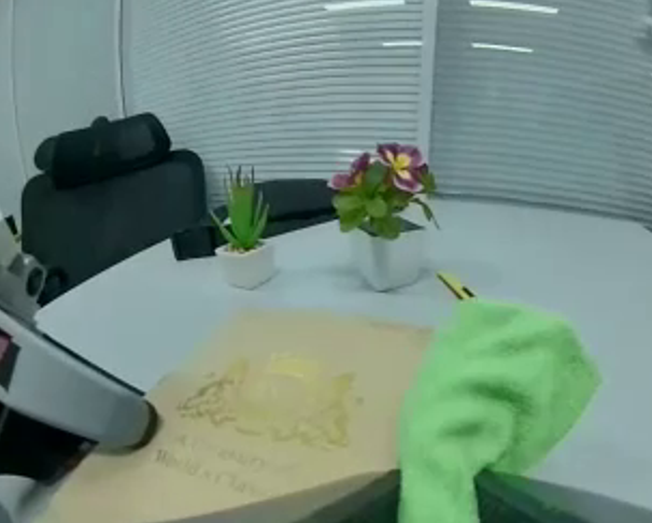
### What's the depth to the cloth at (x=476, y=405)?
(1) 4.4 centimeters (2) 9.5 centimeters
2

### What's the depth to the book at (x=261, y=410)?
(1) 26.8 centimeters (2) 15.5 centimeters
2

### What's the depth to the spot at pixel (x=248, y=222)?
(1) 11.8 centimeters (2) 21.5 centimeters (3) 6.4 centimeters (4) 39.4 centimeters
4

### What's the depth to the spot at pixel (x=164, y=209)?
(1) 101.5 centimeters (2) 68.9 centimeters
1

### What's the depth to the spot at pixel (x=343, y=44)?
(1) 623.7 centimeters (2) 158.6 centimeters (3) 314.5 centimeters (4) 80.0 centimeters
4

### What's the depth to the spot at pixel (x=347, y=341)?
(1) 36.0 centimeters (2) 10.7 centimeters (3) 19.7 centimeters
3

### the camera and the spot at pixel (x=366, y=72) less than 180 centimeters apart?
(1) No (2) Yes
2

